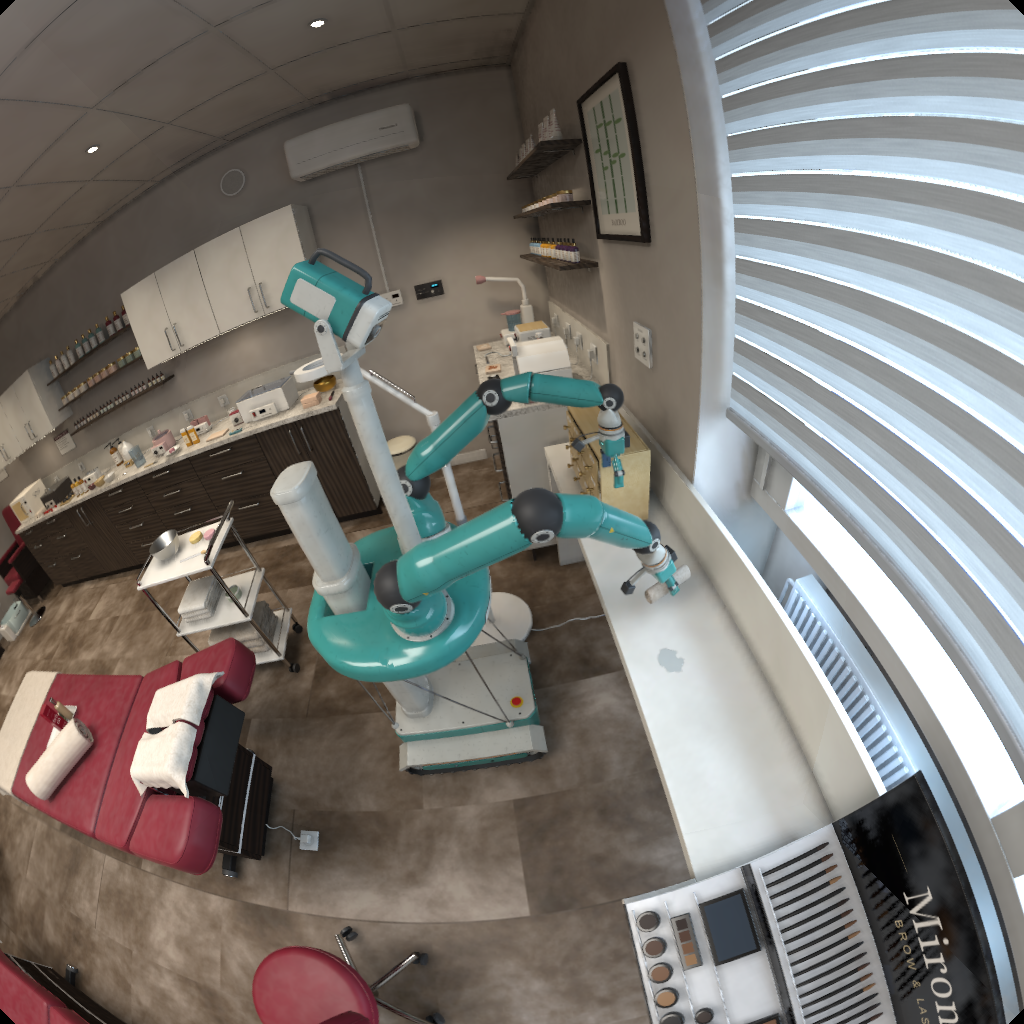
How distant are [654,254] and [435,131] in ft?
6.459

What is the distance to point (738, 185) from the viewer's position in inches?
25.27

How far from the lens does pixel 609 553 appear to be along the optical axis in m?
1.273

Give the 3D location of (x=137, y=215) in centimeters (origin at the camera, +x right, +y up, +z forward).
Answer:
(-262.0, 207.5, 165.6)

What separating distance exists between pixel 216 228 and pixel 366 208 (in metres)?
1.062

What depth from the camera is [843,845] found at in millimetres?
385

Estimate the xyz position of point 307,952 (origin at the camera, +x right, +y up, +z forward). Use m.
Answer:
(-0.521, -1.121, 0.584)

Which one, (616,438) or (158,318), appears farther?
(158,318)

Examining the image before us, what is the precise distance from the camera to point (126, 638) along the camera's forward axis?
2187mm

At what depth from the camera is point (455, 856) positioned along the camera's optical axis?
1.158 metres

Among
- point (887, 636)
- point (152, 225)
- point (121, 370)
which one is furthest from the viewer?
point (121, 370)

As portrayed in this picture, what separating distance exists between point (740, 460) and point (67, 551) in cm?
519.6

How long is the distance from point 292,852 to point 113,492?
9.669ft

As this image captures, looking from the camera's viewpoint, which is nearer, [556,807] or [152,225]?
[556,807]

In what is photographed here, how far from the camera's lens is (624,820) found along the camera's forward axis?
118.7 centimetres

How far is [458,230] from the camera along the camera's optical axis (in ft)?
7.403

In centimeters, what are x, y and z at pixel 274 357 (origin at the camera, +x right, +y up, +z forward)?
(-165.2, 107.4, 254.5)

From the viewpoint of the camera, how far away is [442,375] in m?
2.828

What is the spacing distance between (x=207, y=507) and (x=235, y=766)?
2.061 m

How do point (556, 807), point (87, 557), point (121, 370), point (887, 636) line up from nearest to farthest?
point (887, 636) < point (556, 807) < point (121, 370) < point (87, 557)

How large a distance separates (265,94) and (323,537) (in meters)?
2.382

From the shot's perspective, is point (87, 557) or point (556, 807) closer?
point (556, 807)

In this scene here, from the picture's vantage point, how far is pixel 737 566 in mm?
943
